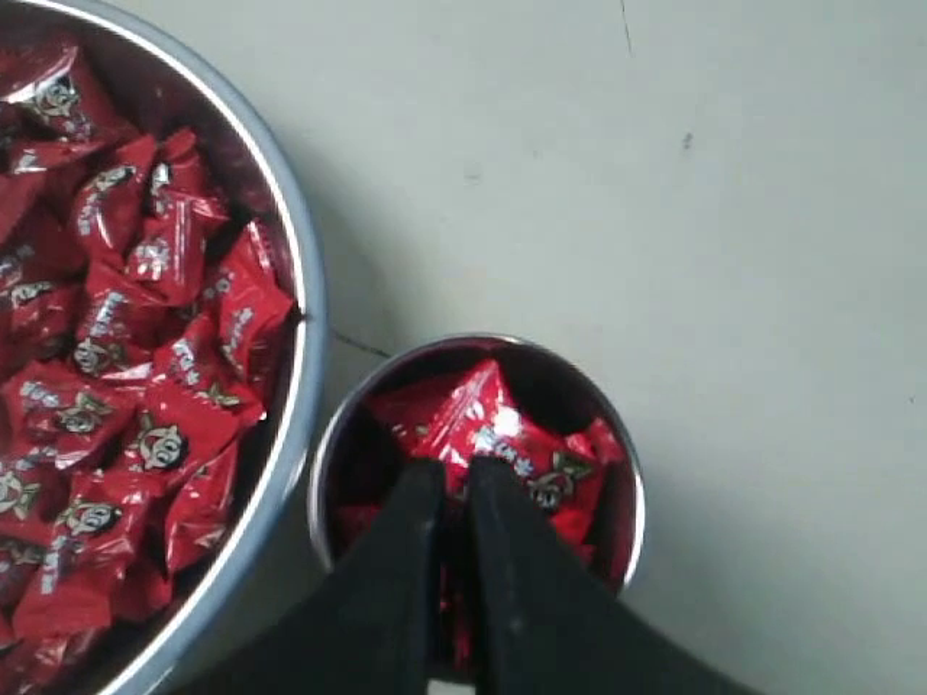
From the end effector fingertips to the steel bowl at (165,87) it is 17.1 cm.
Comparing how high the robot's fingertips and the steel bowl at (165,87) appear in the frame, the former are lower.
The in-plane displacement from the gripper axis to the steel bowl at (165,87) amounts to 8.9 cm left and 6.1 cm up.
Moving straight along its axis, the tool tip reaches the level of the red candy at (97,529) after 5.2 cm.
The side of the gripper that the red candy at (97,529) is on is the left.
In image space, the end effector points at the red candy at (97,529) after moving down.
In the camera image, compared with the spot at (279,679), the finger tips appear higher.
